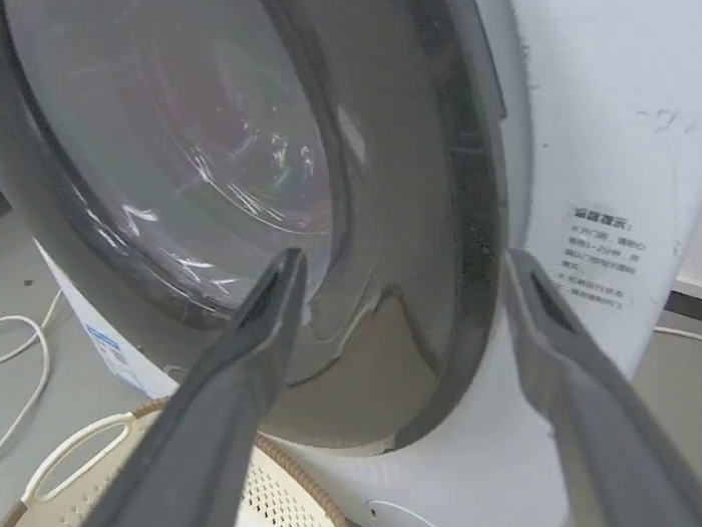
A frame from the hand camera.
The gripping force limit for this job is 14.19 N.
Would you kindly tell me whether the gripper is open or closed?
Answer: The gripper is open, with its two fingers spread apart.
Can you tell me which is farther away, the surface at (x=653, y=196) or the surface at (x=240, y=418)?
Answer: The surface at (x=653, y=196)
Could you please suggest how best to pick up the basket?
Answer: Lift it gently by its handle.
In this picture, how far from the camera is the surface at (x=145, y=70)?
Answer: 35.7 centimeters
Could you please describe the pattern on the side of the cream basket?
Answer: The basket's side is covered with many small holes.
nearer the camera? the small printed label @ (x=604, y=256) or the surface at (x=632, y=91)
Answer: The surface at (x=632, y=91)
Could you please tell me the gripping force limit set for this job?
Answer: The gripping force limit is 14.19 N.
